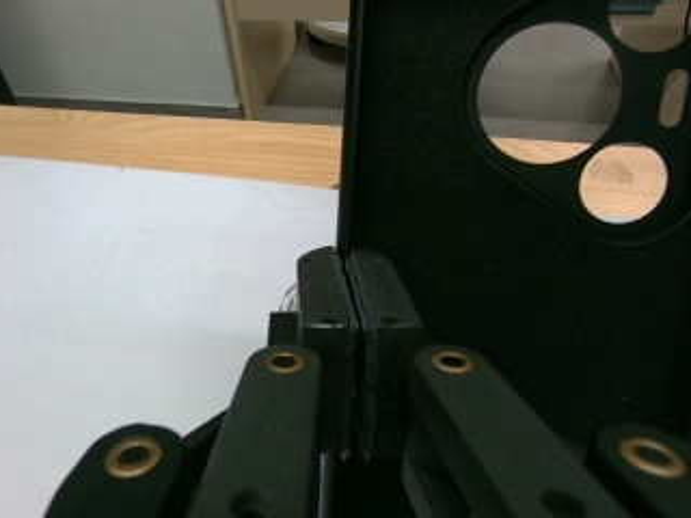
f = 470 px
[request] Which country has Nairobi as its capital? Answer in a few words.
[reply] Kenya
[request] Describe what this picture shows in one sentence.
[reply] A black robotic gripper is at the edge of a black phone case with camera cutouts, above a white surface with a light wooden edge behind it.
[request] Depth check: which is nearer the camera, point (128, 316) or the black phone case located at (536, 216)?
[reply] the black phone case located at (536, 216)
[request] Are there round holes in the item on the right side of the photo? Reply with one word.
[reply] Yes
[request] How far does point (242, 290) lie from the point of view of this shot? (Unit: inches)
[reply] 8.3 inches
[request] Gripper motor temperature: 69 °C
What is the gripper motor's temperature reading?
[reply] 69 °C
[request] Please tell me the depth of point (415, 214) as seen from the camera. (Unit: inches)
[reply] 4.1 inches
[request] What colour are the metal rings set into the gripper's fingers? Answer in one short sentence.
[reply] The rings are a brassy gold colour.
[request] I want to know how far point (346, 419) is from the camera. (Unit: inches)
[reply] 3.1 inches
